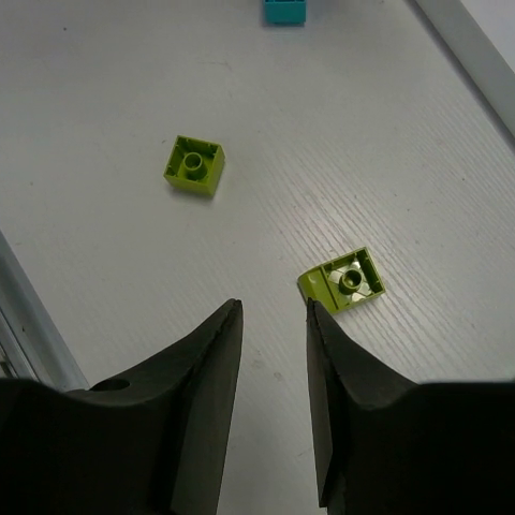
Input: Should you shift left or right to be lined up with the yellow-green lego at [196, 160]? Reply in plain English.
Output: Pretty sure it's left.
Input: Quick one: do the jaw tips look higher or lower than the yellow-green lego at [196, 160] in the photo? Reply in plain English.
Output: The jaw tips are lower in the photo.
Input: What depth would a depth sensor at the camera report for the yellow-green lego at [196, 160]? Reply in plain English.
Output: 29.3 cm.
